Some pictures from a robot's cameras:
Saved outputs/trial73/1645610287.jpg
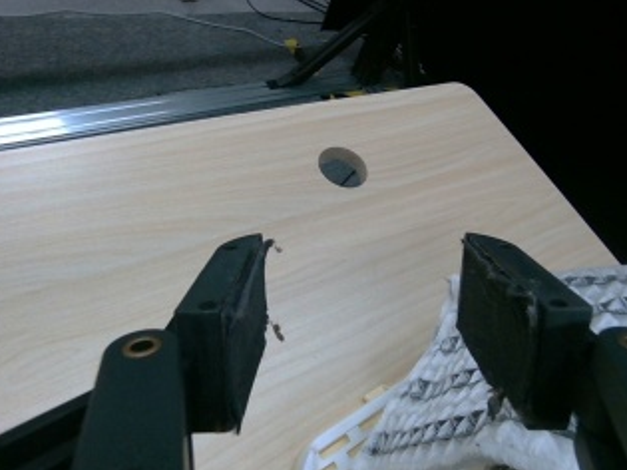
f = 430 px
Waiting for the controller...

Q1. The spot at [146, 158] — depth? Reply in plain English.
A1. Maybe 352 millimeters.

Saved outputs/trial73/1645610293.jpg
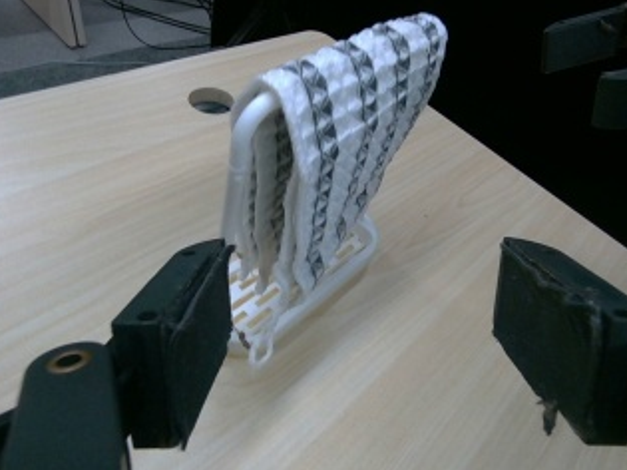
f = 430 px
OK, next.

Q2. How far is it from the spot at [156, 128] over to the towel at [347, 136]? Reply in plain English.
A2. I get 292 millimeters.

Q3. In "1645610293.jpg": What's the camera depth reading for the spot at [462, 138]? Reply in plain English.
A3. Around 531 millimeters.

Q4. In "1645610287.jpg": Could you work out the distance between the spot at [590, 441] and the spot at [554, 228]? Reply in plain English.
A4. It comes to 442 millimeters.

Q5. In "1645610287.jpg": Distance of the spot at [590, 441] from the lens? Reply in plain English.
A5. 63 millimeters.

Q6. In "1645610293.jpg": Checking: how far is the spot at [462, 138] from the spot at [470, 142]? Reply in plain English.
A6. Estimated: 11 millimeters.

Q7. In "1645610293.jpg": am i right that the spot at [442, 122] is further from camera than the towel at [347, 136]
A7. yes

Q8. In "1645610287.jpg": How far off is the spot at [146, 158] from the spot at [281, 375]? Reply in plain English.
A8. Looks like 202 millimeters.

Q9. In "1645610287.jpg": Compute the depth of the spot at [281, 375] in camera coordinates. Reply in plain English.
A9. About 292 millimeters from the camera.

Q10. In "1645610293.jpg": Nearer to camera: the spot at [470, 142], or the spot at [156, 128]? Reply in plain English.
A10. The spot at [156, 128] is in front.

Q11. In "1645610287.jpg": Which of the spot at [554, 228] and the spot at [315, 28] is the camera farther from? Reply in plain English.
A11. That would be the spot at [315, 28].

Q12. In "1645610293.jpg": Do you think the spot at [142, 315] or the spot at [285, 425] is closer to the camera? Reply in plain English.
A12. That would be the spot at [142, 315].

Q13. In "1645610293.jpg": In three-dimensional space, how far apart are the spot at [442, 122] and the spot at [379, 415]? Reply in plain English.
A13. They're about 386 millimeters apart.

